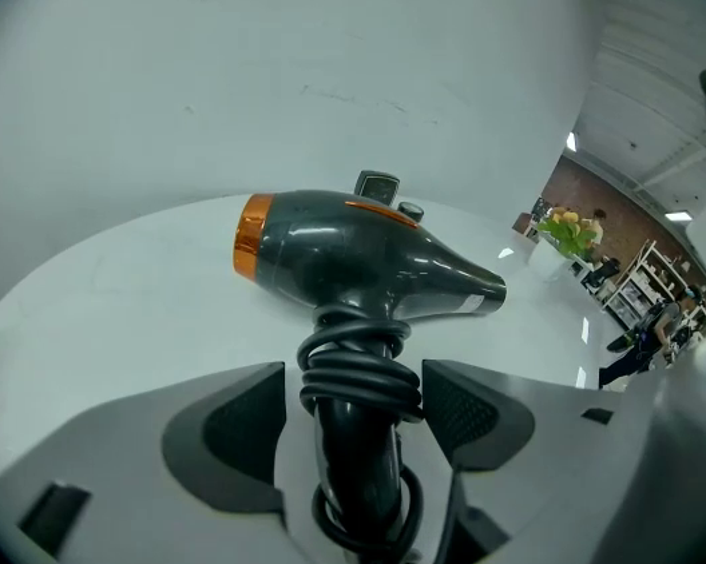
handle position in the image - [360, 370]
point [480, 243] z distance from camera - 13.7 inches
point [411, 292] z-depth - 5.1 inches
